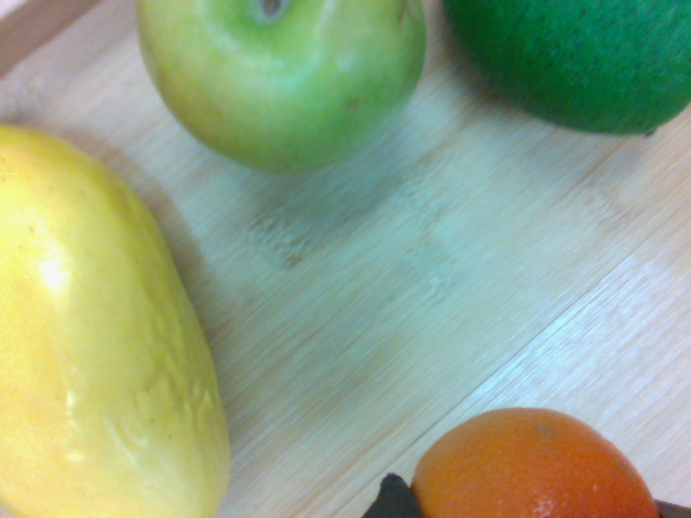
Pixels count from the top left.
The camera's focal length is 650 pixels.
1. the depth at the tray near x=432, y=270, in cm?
About 21.7 cm.
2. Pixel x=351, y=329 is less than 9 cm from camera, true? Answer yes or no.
No.
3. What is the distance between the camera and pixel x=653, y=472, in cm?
About 22.5 cm.
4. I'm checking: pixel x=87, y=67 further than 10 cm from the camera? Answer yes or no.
Yes.
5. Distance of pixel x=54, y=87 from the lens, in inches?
About 8.2 in.
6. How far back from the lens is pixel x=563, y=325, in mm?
About 221 mm.
